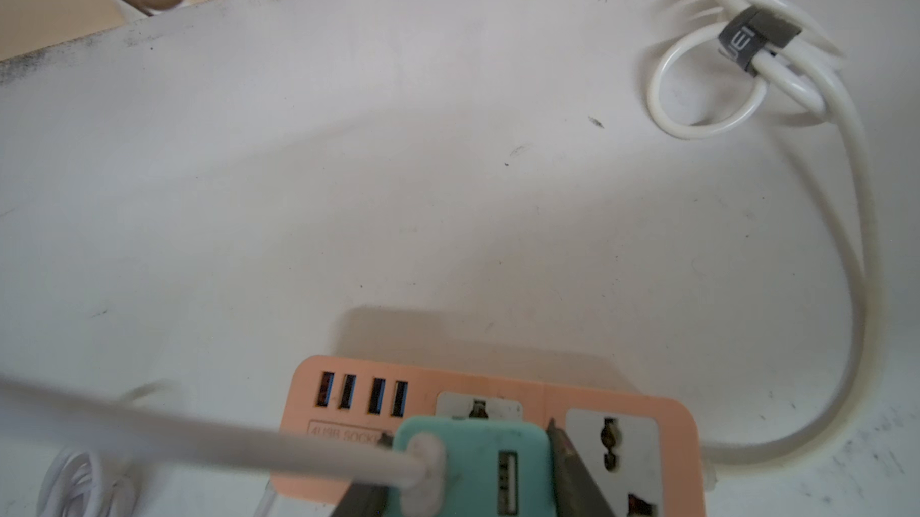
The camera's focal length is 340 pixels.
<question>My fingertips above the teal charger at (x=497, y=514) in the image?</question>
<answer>Yes.</answer>
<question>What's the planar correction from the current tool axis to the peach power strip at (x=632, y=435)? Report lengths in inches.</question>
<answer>2.5 right / 0.9 down</answer>
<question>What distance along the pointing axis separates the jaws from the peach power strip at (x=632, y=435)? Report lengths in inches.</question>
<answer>1.0</answer>
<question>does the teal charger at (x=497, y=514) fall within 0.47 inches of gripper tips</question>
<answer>No.</answer>
